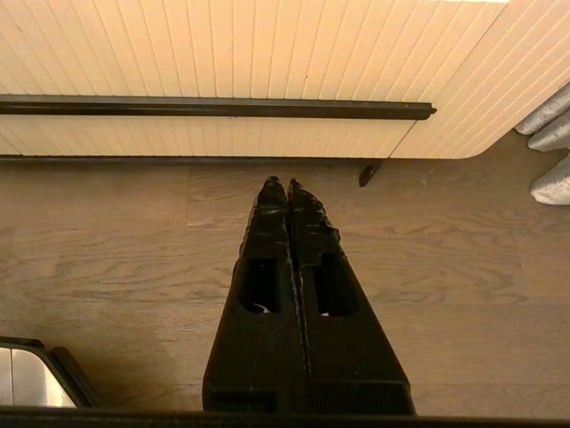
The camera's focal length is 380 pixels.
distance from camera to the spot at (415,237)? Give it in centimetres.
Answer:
about 73.3 cm
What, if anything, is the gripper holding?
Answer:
Nothing visible
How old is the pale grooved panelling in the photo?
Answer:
The age of the panelling cannot be determined from the photo.
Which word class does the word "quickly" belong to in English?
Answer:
Adverb
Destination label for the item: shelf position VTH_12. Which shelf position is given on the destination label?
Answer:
The destination label gives shelf position VTH_12.
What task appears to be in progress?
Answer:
No specific task can be identified, as the gripper is simply positioned near a pale grooved panel.
